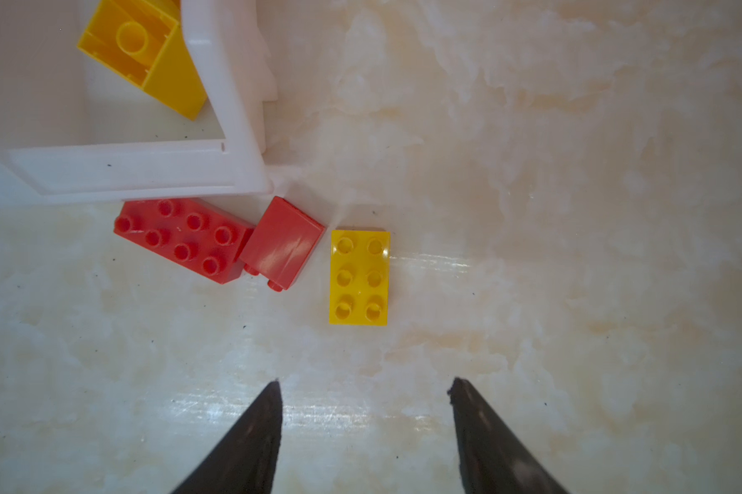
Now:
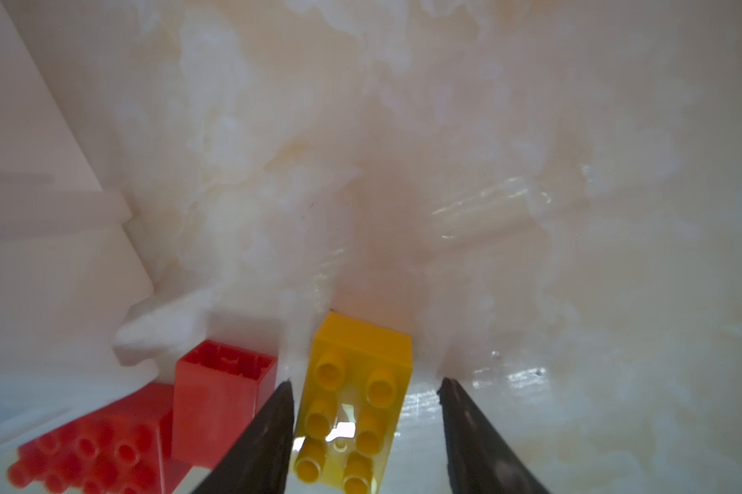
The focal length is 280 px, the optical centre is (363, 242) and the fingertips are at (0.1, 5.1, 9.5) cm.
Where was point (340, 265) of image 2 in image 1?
[390, 188]
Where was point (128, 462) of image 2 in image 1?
[219, 243]
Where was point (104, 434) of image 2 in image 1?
[208, 219]
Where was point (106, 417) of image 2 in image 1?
[212, 209]
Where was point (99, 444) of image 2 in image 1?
[203, 223]
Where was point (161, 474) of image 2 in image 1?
[229, 265]
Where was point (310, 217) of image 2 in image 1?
[383, 153]
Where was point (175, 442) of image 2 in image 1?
[246, 249]
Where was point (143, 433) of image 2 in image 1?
[233, 231]
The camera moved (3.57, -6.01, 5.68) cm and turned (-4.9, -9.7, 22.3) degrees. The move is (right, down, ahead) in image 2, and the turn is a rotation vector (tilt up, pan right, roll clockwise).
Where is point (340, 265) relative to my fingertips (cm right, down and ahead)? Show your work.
Same point in image 1: (390, 188)
Lens distortion: small
Without the rotation = (390, 188) rotated by (4.9, 9.7, -22.3) degrees = (410, 146)
Shift in y = 146 - 265 = -119 px
Pixels from centre = 146 - 242 = -96 px
Depth = (focal length * move down - pixels from centre * move ahead) / shift = (280 * (-6.01) - (-96) * 5.68) / (-119) = (-1682.8 - (-545.28)) / (-119) = -1137.52 / (-119) = 9.6 cm
Right of the camera = (x - centre x) * depth / focal length = (340 - 363) * 9.6 / 280 = -0.8 cm
Down from the camera = (y - centre y) * depth / focal length = (265 - 242) * 9.6 / 280 = 0.8 cm
From the fingertips = (right, down, depth) - fingertips = (-0.8, 0.8, 9.6) - (0.1, 5.1, 9.5) = (-0.9, -4.3, 0.1) cm
Would the fingertips close on that exact spot? no
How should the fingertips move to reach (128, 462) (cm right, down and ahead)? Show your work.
Same point in image 1: (219, 243)
Lens distortion: small
Without the rotation = (219, 243) rotated by (4.9, 9.7, -22.3) degrees = (280, 262)
Shift in y = 262 - 462 = -200 px
Pixels from centre = 262 - 242 = 20 px
Depth = (focal length * move down - pixels from centre * move ahead) / shift = (280 * (-6.01) - 20 * 5.68) / (-200) = (-1682.8 - 113.6) / (-200) = -1796.4 / (-200) = 9.0 cm
Right of the camera ~ -7.5 cm
Down from the camera ~ 6.6 cm
From the fingertips = (right, down, depth) - fingertips = (-7.5, 6.6, 9.0) - (0.1, 5.1, 9.5) = (-7.6, 1.5, -0.5) cm
Would the fingertips close on that exact spot? no
